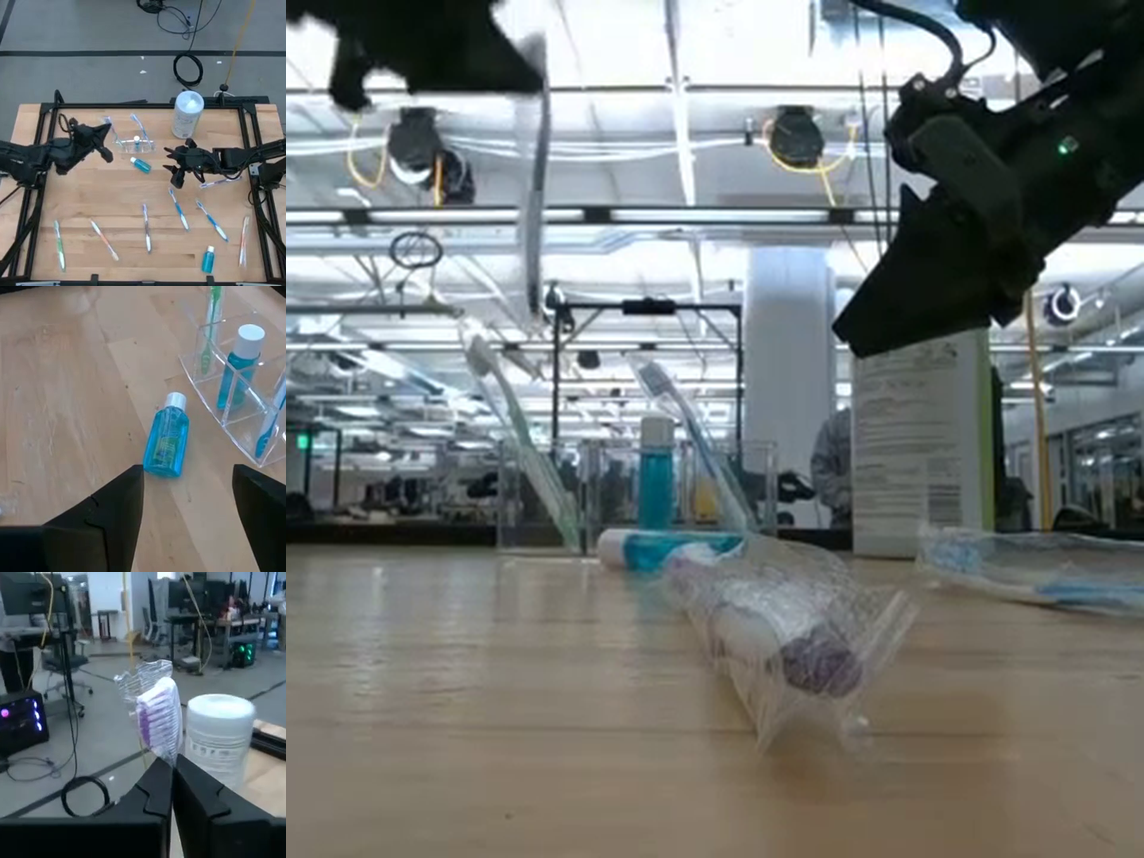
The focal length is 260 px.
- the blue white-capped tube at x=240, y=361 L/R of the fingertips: right
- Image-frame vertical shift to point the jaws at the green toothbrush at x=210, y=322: up
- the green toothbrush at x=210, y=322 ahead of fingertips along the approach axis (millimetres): 220
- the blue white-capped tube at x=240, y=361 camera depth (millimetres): 228
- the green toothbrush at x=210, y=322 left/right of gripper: right
